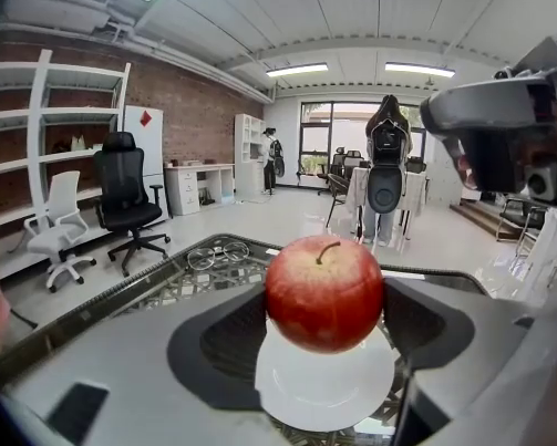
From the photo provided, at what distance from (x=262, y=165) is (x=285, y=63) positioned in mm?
2033

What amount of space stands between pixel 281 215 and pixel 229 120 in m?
2.330

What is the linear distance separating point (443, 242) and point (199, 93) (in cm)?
420.9

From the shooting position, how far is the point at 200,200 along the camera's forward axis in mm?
2797

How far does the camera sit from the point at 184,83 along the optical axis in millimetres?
2052

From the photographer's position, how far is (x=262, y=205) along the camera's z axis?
2811 millimetres

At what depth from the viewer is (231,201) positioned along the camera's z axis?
9.737ft

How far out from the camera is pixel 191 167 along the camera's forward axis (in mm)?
2252

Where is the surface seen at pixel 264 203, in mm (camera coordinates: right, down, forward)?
(-254, -343, 2924)

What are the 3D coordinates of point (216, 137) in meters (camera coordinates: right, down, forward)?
(-1.233, -1.570, 2.929)

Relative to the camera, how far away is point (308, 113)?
138.51 inches

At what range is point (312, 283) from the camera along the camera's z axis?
7.1 centimetres

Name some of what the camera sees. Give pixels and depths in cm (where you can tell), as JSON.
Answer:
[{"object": "apple", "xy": [325, 291], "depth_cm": 6.8}, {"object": "plate", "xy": [322, 393]}]

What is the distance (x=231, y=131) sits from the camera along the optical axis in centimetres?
318.6

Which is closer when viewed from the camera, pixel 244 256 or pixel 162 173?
pixel 244 256

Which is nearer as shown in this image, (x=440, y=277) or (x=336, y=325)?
(x=336, y=325)

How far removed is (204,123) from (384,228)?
3238mm

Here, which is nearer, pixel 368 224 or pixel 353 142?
pixel 368 224
